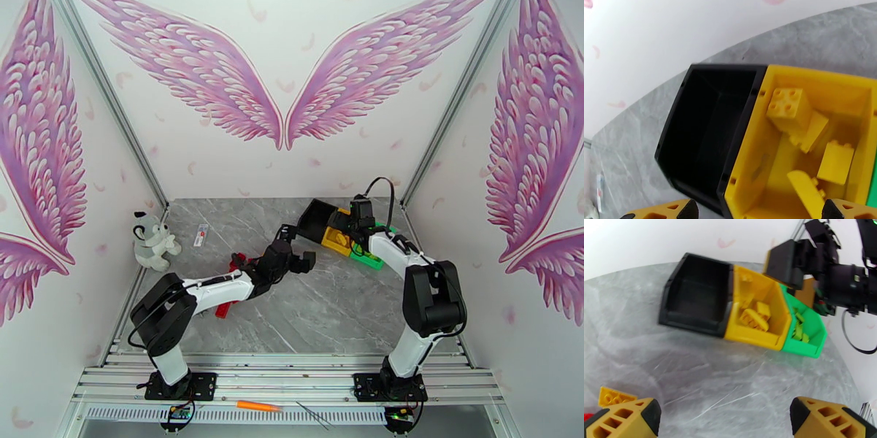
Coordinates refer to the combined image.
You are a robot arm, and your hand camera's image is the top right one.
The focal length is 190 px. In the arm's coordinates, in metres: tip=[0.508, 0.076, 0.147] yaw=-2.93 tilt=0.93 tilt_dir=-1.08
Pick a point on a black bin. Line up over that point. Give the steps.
Black bin: at (706, 128)
Going straight down, the gripper lands at: (799, 199)
Error right in the image ≈ -0.139 m
Error up in the image ≈ 0.107 m
Image right, in the arm's axes = (cos(yaw), sin(yaw)) = (cos(-2.93), sin(-2.93)) = (-0.978, -0.210)
Image up, in the arm's axes = (-sin(yaw), cos(yaw)) = (0.210, -0.978)
Move = error right · image right + error up · image up = -0.139 · (-0.978, -0.210) + 0.107 · (0.210, -0.978) = (0.158, -0.075) m
New position = tip + move = (0.508, 0.076) + (0.158, -0.075) = (0.666, 0.001) m
Distance to move = √(0.158² + (-0.075)²) = 0.175 m
Lined up to begin with (within 0.02 m)? 0.175 ≥ 0.02, so no
